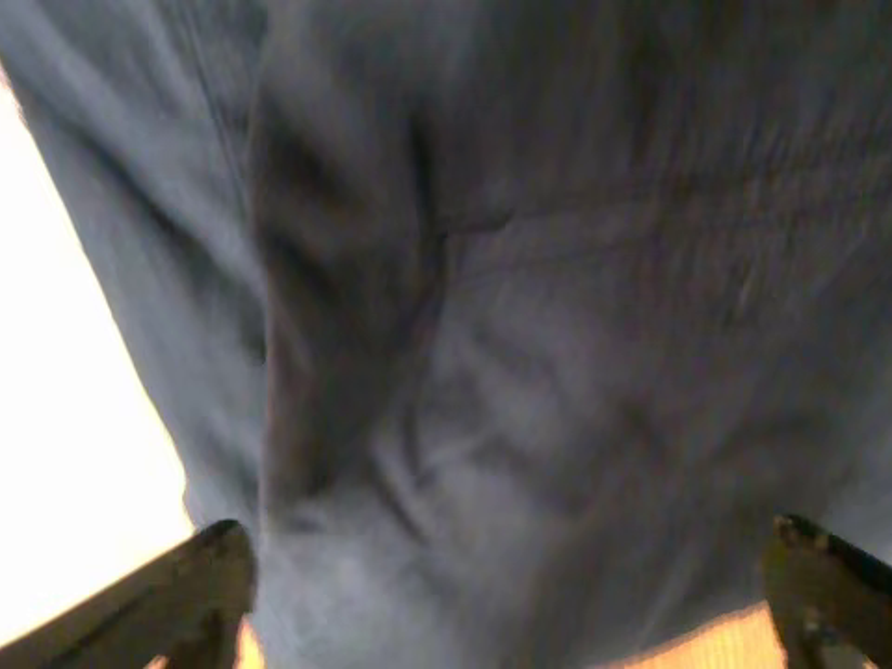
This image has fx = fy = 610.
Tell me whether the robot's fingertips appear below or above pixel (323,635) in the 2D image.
In the 2D image, the robot's fingertips are above pixel (323,635).
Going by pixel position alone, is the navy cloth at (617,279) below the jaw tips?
No.
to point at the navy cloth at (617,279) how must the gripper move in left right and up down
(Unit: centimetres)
2.5cm right and 2.3cm up should do it.
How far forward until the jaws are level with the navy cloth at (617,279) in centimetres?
Looks like 5.8cm.
